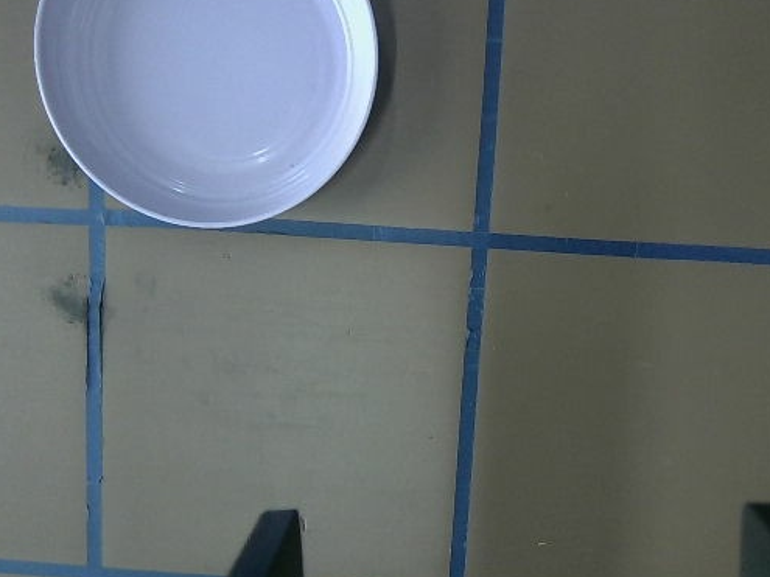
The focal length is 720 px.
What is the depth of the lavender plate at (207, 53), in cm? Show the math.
True size ≈ 19.9 cm
Opposite edges: (35, 59), (377, 59)
Size in pixels = 377 − 35 = 342 px
Distance = focal length × true size ÷ size in pixels = 720 × 19.9 ÷ 342 = 41.9 cm
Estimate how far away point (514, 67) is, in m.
0.438
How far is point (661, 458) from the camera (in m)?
0.465
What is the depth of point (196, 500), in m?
0.472
